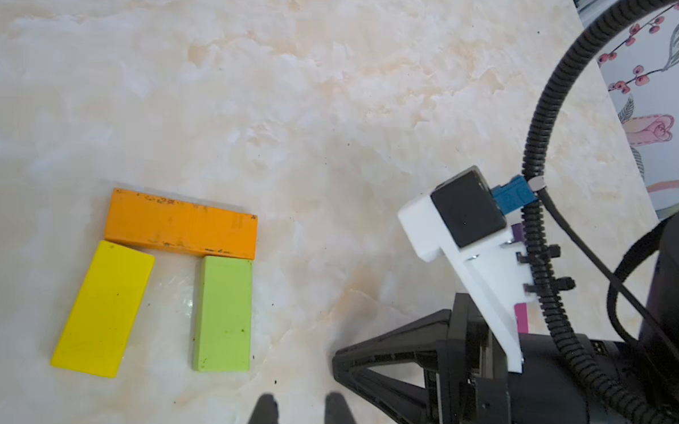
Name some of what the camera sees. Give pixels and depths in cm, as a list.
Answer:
- orange block (182, 224): 21.9 cm
- lime green block (223, 315): 21.6 cm
- yellow block (103, 309): 18.5 cm

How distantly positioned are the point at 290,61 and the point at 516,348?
0.25 metres

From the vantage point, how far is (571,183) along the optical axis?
1.612 ft

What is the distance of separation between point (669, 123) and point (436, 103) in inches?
18.85

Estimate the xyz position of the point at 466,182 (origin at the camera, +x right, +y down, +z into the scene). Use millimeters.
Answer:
(59, -14, 190)

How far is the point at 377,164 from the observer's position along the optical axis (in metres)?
0.34

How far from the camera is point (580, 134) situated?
1.788ft

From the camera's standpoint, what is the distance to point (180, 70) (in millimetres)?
262

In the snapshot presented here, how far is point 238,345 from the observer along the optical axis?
8.49 inches

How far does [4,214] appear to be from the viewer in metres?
0.18

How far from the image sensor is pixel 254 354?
23.3 centimetres

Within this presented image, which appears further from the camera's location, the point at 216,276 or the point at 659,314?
the point at 216,276

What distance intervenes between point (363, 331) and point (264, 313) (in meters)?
0.08

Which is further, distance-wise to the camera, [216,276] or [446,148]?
[446,148]

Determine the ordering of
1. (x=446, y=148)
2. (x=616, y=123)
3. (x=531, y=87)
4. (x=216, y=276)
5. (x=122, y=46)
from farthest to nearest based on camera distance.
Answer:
(x=616, y=123), (x=531, y=87), (x=446, y=148), (x=122, y=46), (x=216, y=276)

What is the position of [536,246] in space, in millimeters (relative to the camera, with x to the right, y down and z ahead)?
(92, 15, 193)

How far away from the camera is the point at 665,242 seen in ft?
0.52

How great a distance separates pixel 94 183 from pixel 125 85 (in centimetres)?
6.8
